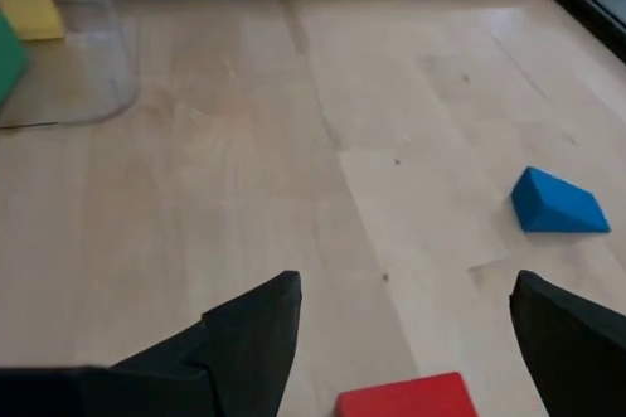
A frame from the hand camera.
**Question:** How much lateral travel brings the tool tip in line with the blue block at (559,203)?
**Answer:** Right by 9.5 centimeters

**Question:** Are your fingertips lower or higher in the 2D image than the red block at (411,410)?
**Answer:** Higher

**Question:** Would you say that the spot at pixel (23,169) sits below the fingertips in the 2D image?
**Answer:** No

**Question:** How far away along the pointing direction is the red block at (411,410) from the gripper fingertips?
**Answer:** 2.8 centimeters

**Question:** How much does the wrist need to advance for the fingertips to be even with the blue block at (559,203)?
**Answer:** 12.5 centimeters

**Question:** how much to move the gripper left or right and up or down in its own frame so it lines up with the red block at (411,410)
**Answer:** Right by 0.4 centimeters / down by 7.3 centimeters

